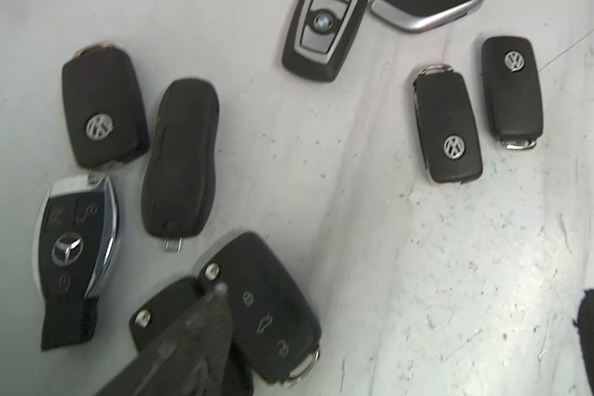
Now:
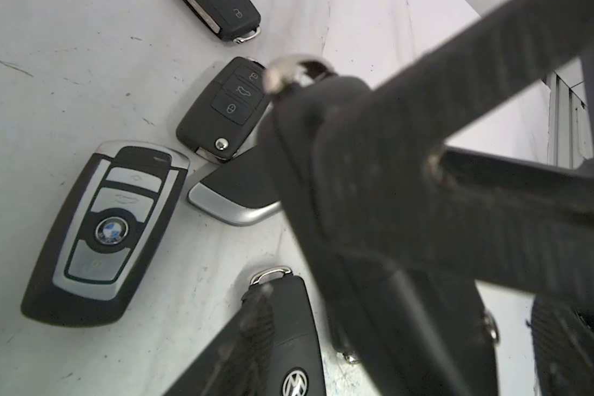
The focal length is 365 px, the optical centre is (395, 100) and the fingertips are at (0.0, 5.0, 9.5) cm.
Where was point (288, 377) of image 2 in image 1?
[449, 139]
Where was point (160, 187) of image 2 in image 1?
out of view
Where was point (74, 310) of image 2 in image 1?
[307, 68]
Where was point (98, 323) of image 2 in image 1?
[321, 80]
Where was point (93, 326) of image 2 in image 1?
[320, 83]
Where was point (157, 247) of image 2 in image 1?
[353, 39]
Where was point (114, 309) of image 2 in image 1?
[329, 72]
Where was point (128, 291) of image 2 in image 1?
[337, 62]
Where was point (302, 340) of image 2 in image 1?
[460, 116]
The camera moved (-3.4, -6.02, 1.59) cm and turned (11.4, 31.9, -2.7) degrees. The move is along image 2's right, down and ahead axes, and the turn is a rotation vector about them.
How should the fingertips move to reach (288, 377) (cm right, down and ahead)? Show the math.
In image 1: (449, 139)
Lens distortion: small, but non-square pixels can throw off triangulation
Estimated depth ≈ 16.8 cm
Right of the camera ≈ -5.0 cm
Down from the camera ≈ 12.0 cm
Offset = (right, down, depth) − fingertips = (-5.0, 12.0, 16.8) − (0.0, 5.0, 9.5) = (-5.0, 7.0, 7.3) cm
Would the fingertips close on that exact spot? no
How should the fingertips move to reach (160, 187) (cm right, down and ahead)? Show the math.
In image 1: out of view, so can't triangulate
Estimated depth ≈ 17.1 cm
Right of the camera ≈ -11.1 cm
Down from the camera ≈ 3.8 cm
Offset = (right, down, depth) − fingertips = (-11.1, 3.8, 17.1) − (0.0, 5.0, 9.5) = (-11.1, -1.2, 7.6) cm
Would the fingertips close on that exact spot? no
